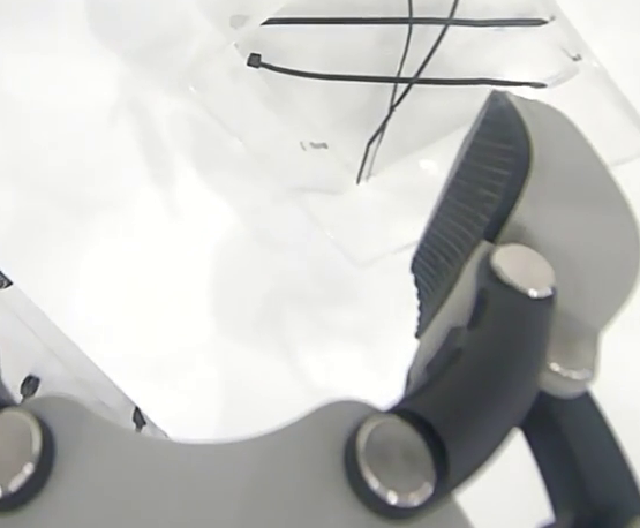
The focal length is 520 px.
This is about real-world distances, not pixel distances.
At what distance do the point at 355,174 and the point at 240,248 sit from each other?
72mm

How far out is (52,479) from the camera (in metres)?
0.066

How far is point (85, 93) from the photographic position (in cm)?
19.5

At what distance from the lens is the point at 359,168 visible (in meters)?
0.216

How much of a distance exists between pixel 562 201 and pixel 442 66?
0.360 feet

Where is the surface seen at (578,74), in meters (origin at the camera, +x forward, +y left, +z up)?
(0.180, -0.084, 0.064)

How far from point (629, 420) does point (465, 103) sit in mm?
188

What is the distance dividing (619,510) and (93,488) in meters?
0.061

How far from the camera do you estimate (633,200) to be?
0.217 metres

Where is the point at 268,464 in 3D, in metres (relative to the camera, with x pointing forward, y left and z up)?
(0.072, 0.007, -0.022)

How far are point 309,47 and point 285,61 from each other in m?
0.011

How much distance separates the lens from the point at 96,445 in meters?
0.068

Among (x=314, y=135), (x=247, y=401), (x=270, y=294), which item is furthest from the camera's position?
(x=247, y=401)

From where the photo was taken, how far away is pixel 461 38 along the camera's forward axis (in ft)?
0.563

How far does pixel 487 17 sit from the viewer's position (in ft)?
0.545

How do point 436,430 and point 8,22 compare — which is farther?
point 8,22

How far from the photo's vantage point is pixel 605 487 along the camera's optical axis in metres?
0.082

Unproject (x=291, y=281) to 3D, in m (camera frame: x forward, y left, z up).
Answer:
(0.270, 0.016, -0.006)

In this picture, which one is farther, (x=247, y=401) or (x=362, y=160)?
(x=247, y=401)

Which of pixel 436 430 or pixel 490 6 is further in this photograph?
pixel 490 6

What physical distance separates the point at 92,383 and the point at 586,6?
1.860 meters

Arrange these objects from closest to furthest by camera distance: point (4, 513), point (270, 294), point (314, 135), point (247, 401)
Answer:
point (4, 513) → point (314, 135) → point (270, 294) → point (247, 401)

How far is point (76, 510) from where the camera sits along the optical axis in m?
0.066
